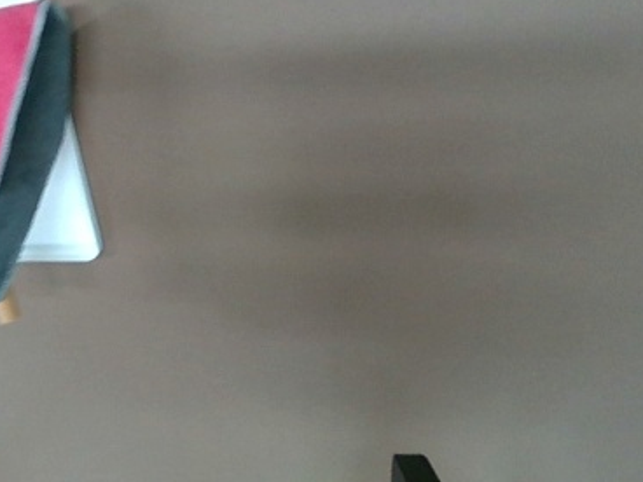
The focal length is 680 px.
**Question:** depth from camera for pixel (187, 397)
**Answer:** It's 24.6 inches away.

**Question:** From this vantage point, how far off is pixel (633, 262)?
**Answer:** Depth: 19.8 inches.

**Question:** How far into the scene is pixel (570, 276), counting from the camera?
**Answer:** The depth is 20.3 inches.

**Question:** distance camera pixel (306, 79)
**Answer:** Maybe 18.6 inches.

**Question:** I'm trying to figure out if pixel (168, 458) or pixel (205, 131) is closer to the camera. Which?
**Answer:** That's pixel (205, 131).

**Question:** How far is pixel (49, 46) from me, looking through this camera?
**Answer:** It's about 17.5 inches away.

